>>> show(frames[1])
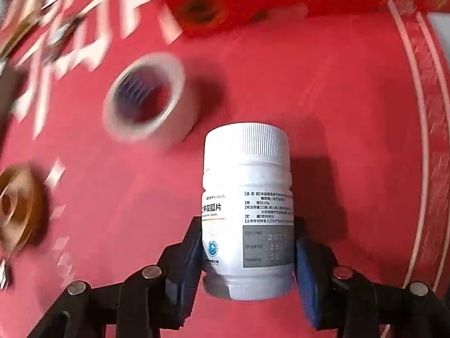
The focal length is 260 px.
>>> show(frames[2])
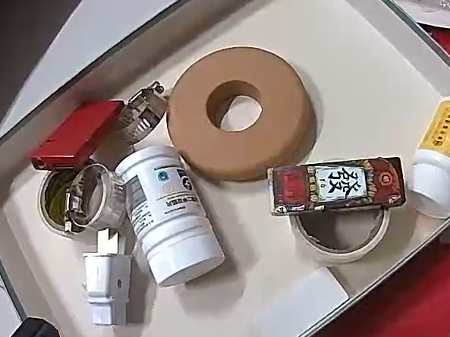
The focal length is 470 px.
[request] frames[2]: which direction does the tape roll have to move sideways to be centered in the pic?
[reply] left
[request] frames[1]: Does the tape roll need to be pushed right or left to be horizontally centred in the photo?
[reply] right
